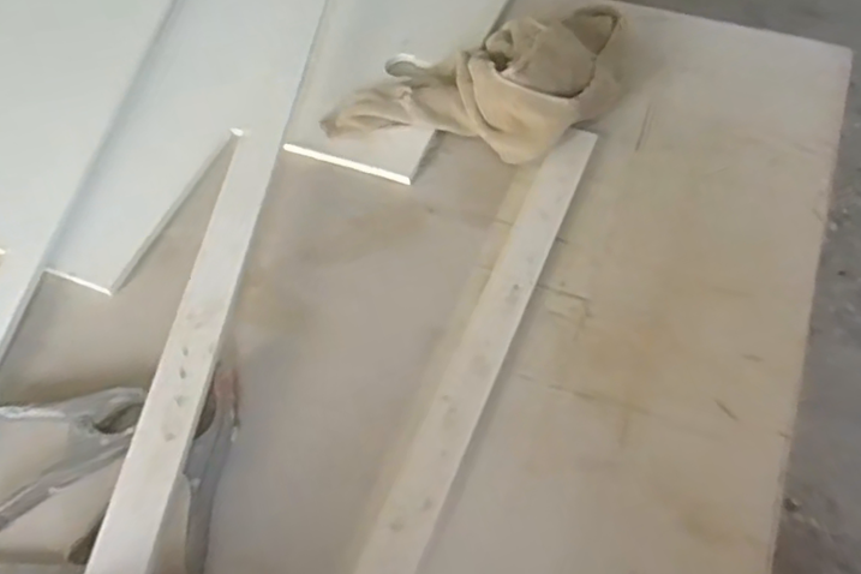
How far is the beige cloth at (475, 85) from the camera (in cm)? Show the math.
Edges: (327, 136), (620, 14)
Real size: about 33.2 cm
Apparent size = sqrt((620 - 327)^2 + (136 - 14)^2) = 317 px
Focal length: about 760 px
Depth = focal length * real size / apparent size = 760 * 33.2 / 317 = 79.6 cm
